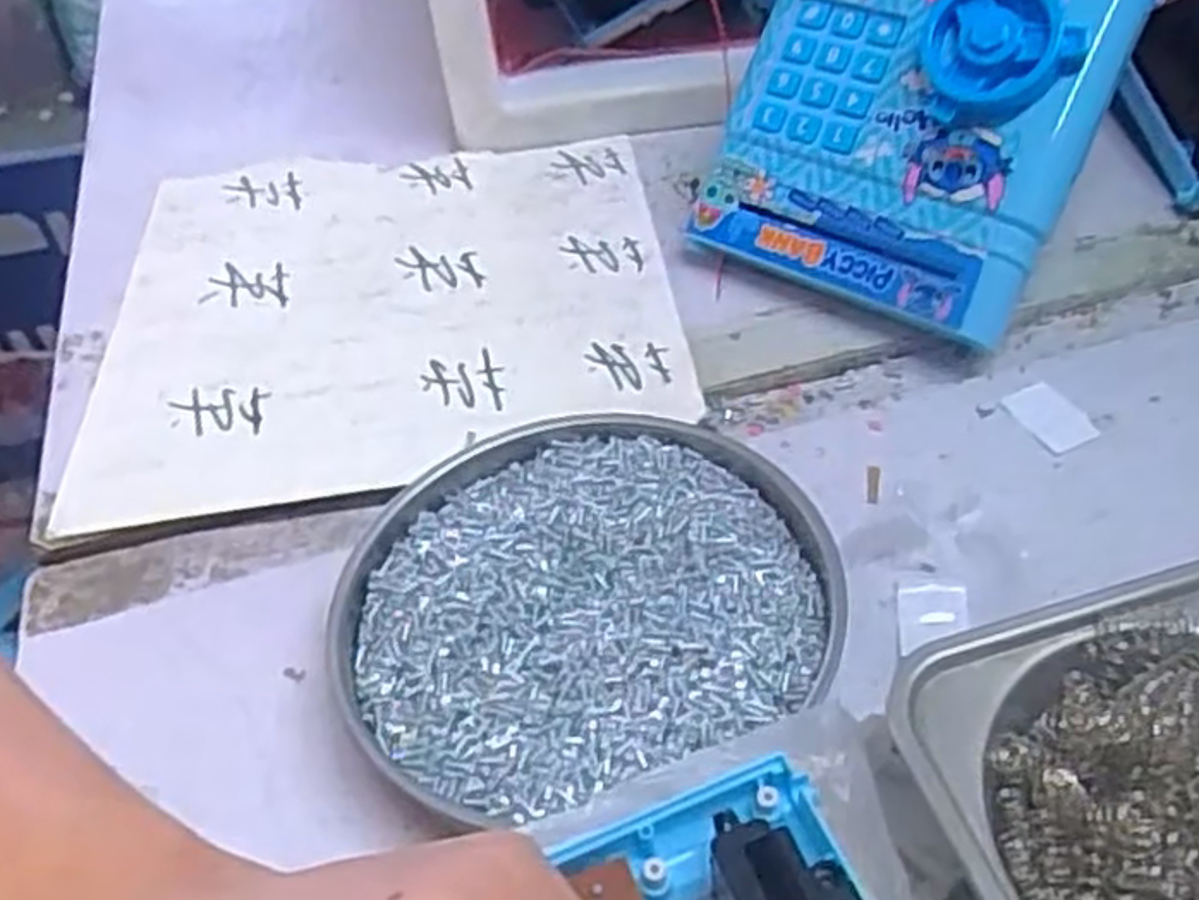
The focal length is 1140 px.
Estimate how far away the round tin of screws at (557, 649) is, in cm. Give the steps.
Edges: (341, 705), (813, 502)
True span ≈ 14.5 cm
Apparent span = √((813 - 341)² + (705 - 502)²) = 514 px
Distance from the camera = focal length × true span / apparent span = 1140 × 14.5 / 514 = 32.2 cm
